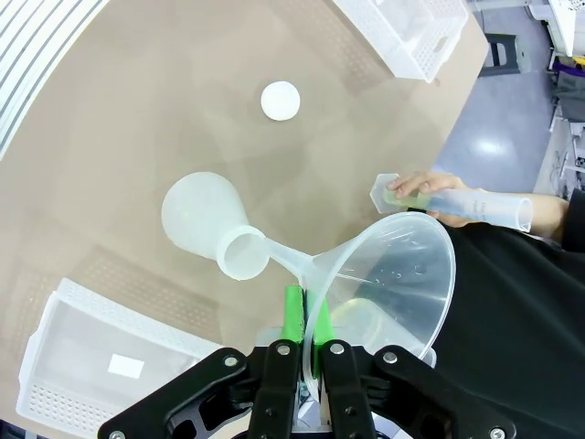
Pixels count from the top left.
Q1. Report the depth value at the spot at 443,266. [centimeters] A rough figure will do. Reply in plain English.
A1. Relative to the camera, the spot at 443,266 sits at a depth of 16cm.

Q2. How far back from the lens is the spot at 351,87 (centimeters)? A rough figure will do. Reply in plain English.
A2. Along the camera's viewing axis, the spot at 351,87 is 48cm out.

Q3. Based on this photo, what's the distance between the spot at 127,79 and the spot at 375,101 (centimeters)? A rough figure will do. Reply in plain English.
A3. The straight-line distance between the spot at 127,79 and the spot at 375,101 is 38cm.

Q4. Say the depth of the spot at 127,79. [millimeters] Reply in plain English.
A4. The camera sees the spot at 127,79 at a depth of 328mm.

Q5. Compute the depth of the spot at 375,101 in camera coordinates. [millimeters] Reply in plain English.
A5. In this image, the depth of the spot at 375,101 is roughly 509mm.

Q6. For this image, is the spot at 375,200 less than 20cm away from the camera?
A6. No

